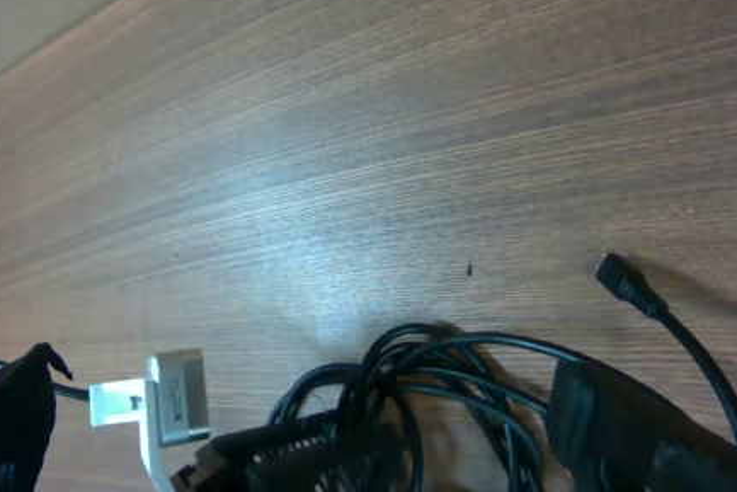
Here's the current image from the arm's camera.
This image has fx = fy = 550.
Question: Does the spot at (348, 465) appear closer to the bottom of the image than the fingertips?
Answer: yes

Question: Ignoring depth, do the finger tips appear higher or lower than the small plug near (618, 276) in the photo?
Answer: lower

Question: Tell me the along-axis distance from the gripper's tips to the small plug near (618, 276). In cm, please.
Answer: 14.6 centimeters

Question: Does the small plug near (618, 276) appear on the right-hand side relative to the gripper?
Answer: yes

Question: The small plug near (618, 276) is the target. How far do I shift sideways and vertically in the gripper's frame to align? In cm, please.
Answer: 14.5 centimeters right / 7.5 centimeters down

